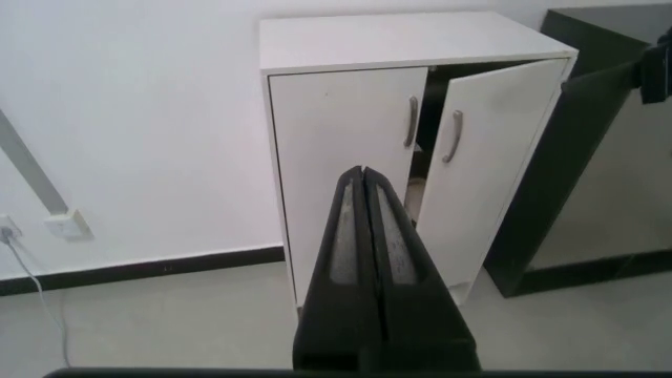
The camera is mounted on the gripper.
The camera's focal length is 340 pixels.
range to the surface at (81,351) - 40.9 inches
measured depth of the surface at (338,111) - 23.2 inches
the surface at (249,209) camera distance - 43.7 inches
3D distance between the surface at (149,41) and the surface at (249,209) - 21.3 inches
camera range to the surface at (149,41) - 29.8 inches
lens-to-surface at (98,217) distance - 40.4 inches
